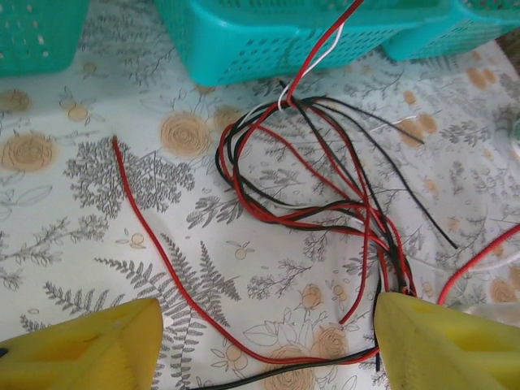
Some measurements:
the teal basket seen at (41, 30) gripper-relative location	left by 5 inches / up by 3 inches / forward by 5 inches
